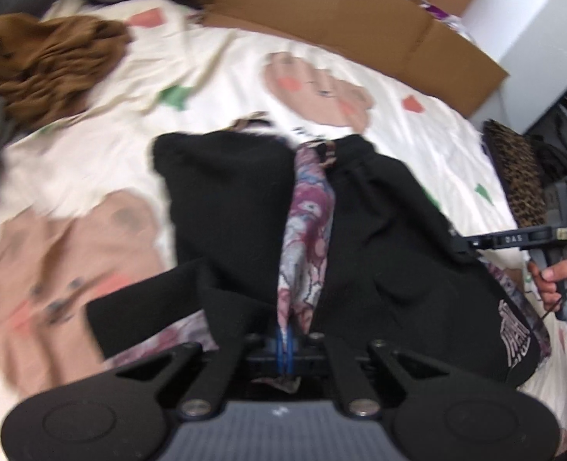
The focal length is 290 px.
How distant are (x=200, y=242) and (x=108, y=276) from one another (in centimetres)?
8.9

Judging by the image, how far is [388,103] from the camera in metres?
0.491

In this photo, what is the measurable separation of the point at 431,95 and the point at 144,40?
642mm

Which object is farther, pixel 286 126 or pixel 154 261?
pixel 286 126

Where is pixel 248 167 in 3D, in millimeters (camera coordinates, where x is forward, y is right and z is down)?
(221, -28, -50)

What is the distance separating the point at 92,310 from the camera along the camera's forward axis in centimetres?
16.1

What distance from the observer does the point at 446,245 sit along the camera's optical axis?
284 mm

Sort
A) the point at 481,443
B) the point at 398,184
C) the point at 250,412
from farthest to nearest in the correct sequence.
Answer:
the point at 398,184
the point at 250,412
the point at 481,443

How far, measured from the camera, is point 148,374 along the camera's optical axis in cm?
7.0

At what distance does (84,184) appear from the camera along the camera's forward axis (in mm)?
236

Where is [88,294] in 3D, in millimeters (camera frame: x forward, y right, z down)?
(188, -159, 49)

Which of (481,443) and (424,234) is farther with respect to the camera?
(424,234)

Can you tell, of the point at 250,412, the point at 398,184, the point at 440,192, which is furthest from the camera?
the point at 440,192

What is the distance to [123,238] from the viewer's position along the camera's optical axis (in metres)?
0.224

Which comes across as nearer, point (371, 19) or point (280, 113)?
point (280, 113)

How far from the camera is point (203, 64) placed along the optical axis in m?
0.360

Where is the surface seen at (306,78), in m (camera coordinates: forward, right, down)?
(0.428, 0.038, -0.256)

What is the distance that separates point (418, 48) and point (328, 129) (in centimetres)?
40.3

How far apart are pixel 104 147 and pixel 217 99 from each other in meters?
0.160

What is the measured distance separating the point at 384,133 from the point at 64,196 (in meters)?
0.454

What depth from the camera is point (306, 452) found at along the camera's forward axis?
0.042 meters

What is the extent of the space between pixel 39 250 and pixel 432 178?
529 millimetres

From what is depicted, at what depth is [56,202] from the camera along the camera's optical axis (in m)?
0.216
